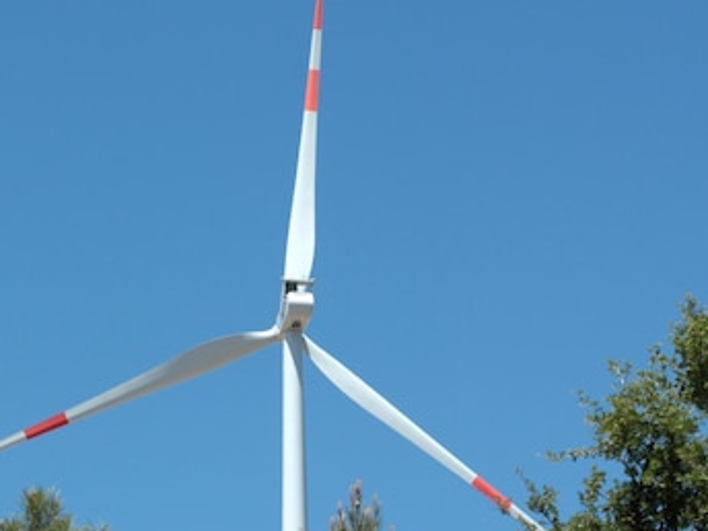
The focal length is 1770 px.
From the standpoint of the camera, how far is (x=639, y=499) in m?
26.6

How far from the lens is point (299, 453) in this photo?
35372 mm

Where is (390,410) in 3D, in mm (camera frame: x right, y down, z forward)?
(737, 2974, 36392)

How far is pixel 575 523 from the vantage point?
26.8m

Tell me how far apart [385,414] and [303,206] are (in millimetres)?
5370

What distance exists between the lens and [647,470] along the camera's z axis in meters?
26.4

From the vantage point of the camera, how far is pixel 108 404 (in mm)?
37193

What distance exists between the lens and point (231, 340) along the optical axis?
37420 millimetres

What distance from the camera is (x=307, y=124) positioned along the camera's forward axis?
39499 mm

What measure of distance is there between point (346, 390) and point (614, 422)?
35.8 ft

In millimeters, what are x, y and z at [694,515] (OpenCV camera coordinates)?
(4970, 3655, 26116)

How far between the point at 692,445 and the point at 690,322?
2198 millimetres

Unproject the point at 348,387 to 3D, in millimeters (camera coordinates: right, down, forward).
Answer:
(-108, 2549, 36924)

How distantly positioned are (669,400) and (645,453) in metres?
0.95

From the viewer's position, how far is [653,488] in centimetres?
2660

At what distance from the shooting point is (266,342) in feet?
125
